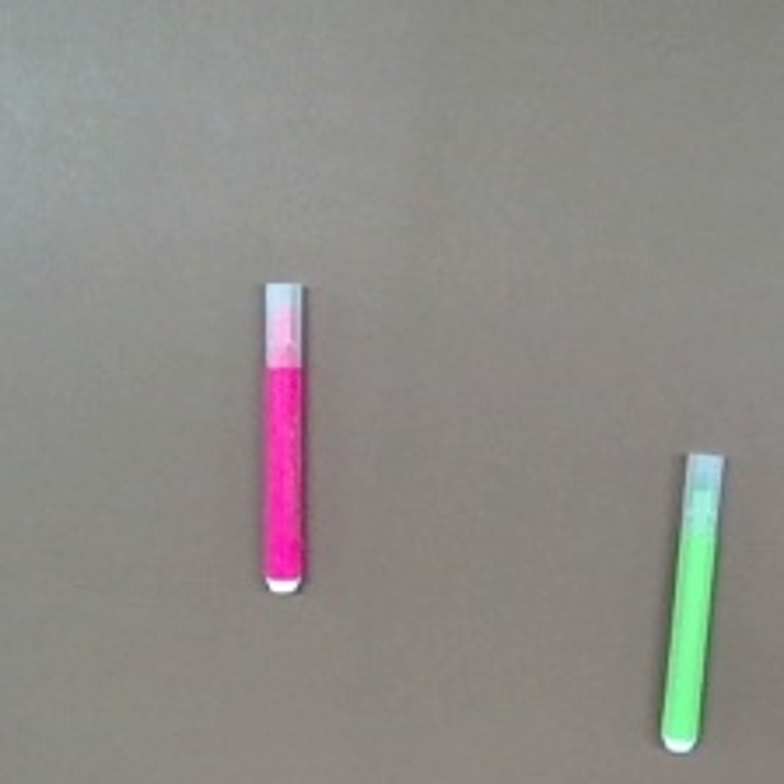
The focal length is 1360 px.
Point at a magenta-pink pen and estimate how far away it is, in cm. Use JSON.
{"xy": [281, 299], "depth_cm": 57.8}
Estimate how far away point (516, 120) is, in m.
0.567
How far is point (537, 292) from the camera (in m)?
0.579
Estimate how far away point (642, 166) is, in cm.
57.0
